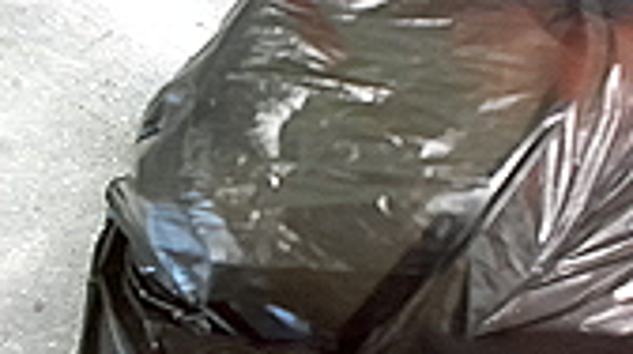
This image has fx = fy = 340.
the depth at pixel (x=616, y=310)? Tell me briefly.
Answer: 4.9 inches or so.
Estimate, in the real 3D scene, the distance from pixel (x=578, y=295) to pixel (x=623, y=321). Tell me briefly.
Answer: Around 0.8 inches, point to point.
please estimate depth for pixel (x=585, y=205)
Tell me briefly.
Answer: Roughly 5.0 inches from the viewpoint.
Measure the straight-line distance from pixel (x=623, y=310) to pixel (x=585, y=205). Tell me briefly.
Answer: Looks like 1.6 inches.
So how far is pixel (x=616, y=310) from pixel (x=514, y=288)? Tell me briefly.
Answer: Around 1.5 inches.
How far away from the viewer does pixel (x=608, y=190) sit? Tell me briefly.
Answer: 5.1 inches.
